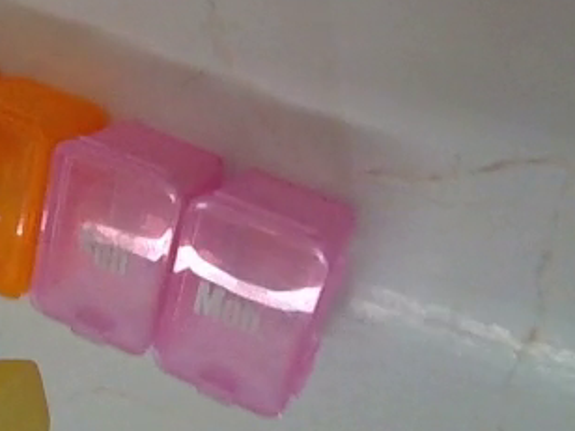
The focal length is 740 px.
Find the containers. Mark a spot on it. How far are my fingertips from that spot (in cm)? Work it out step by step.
Where the fingertips would meet: at (318, 398), depth ≈ 9.4 cm
Containers: at (88, 209), depth ≈ 13.9 cm
Forward = object depth − fingertip depth = 13.9 − 9.4 = 4.5 cm
Right of the fingertips ≈ -4.3 cm
Down from the fingertips ≈ -2.0 cm
Total distance = √(forward² + right² + down²) = √(4.5² + (-4.3)² + (-2.0)²) = 6.5 cm
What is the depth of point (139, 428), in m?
0.175
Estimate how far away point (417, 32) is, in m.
0.133
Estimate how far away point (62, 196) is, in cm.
14.0
